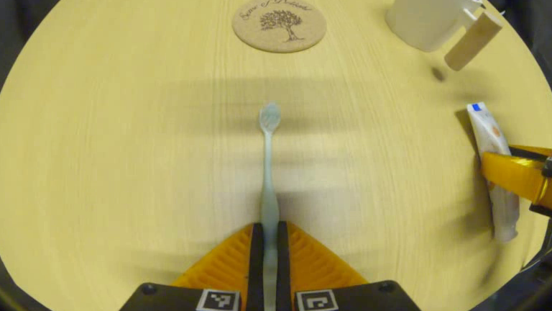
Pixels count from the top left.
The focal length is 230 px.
Q: Which is nearer to the camera, would you say: the desktop located at (133,122) or the point at (215,27)?
A: The desktop located at (133,122)
Q: how far between the desktop located at (133,122) and the toothbrush located at (268,172)
A: Approximately 12.5 centimetres
Q: Could you estimate how far the toothbrush located at (268,172) is from the camera?
A: Approximately 16.5 centimetres
Q: Which one is less deep in the scene, the point at (157,24) or the point at (202,153)?
A: The point at (202,153)
Q: Need depth of the point at (282,281) from the camera.
A: Approximately 8.8 centimetres
Q: Distance between the point at (157,24) and the point at (93,160) please
A: Approximately 18.3 centimetres
Q: How far is the point at (93,160) from me, looking through this camera?
A: Approximately 15.9 centimetres
